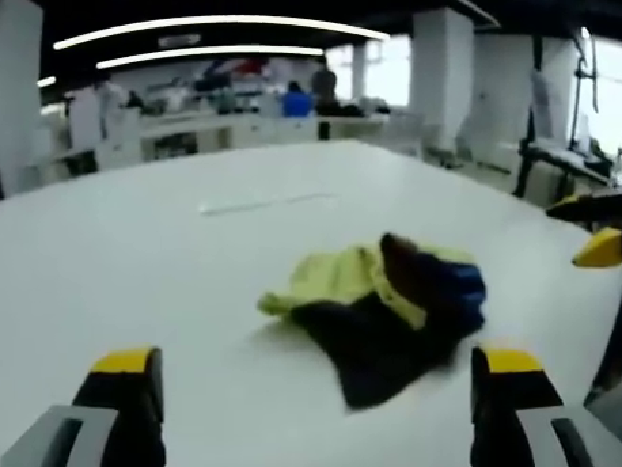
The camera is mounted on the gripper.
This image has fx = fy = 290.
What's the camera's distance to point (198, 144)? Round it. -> 15 feet
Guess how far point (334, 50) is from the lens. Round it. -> 18 feet
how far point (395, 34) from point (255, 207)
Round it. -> 18 feet
